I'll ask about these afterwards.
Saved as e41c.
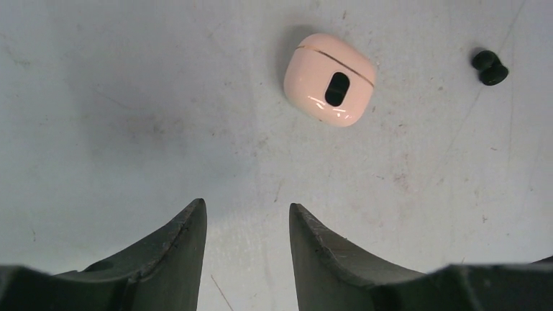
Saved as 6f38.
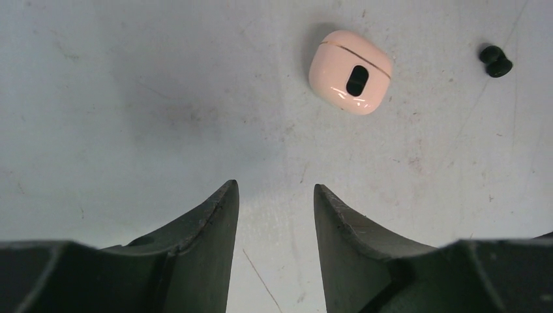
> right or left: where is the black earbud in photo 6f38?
Right
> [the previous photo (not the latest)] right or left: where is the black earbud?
Right
